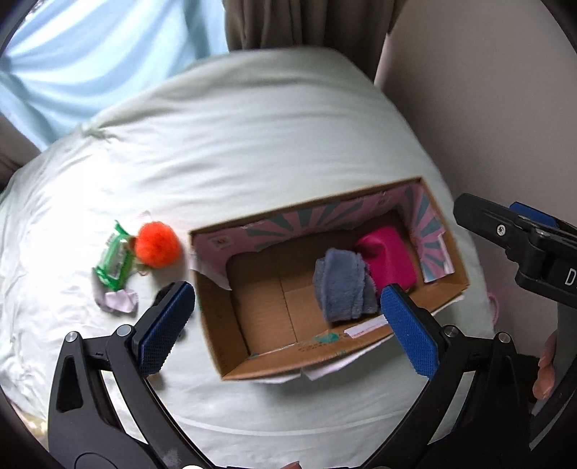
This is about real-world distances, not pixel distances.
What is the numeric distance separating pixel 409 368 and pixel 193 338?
33.7 cm

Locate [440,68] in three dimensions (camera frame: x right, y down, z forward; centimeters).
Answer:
(41.3, -42.1, 38.7)

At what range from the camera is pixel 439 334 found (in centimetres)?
6.3

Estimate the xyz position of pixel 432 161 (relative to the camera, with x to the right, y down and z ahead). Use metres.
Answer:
(0.441, -0.191, 0.563)

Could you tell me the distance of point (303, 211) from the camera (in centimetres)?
26.0

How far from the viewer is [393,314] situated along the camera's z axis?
0.10 meters

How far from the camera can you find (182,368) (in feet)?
0.86

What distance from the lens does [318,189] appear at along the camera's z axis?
369 millimetres

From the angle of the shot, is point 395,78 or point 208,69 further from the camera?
point 395,78

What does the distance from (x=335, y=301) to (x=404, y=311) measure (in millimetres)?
166

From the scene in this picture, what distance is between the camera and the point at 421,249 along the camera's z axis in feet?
0.95

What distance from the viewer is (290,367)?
0.18 metres

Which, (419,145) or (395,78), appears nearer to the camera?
(419,145)

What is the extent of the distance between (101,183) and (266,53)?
20.98 inches

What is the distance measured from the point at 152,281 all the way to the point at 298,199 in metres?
0.28

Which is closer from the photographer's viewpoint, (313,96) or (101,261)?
(101,261)

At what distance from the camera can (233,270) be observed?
0.31 metres

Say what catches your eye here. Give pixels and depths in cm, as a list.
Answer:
- small pale scrap [121, 301]: 29.0 cm
- pink pouch [387, 259]: 27.3 cm
- open cardboard box [216, 335]: 21.4 cm
- orange pom-pom [156, 243]: 28.5 cm
- green packet [114, 261]: 29.3 cm
